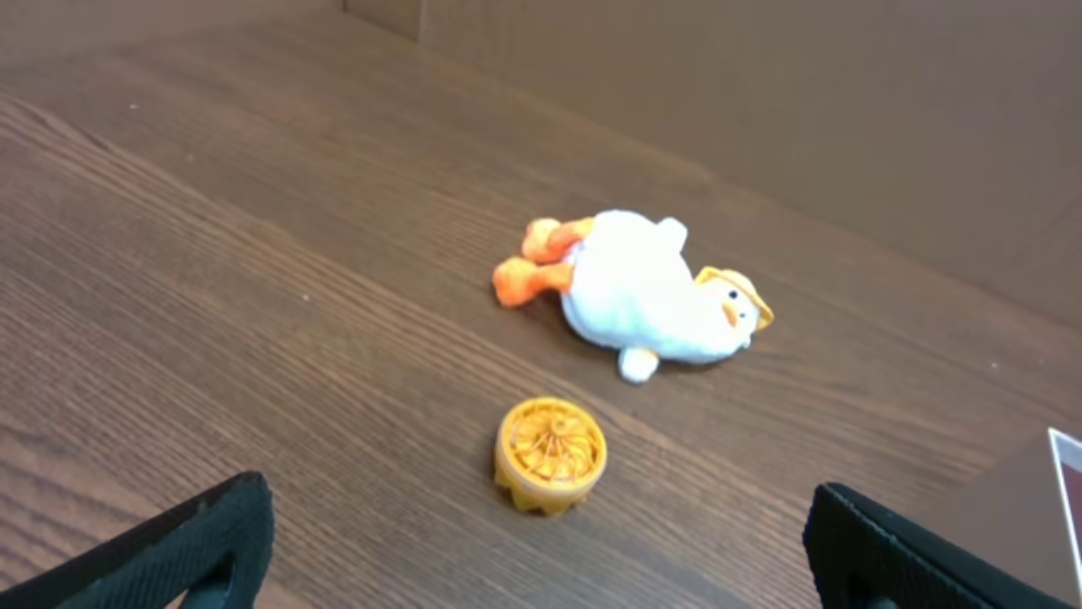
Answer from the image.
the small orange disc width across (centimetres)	5
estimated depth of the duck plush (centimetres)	31
